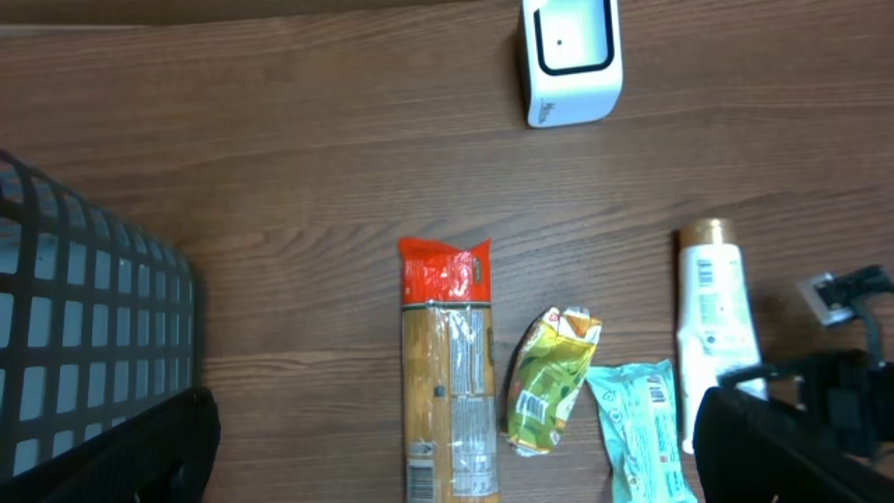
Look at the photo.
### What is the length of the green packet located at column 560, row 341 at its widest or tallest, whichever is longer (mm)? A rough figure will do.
Approx. 134 mm

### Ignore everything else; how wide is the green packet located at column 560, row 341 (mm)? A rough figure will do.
Approx. 59 mm

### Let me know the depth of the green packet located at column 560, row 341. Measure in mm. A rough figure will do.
Approx. 406 mm

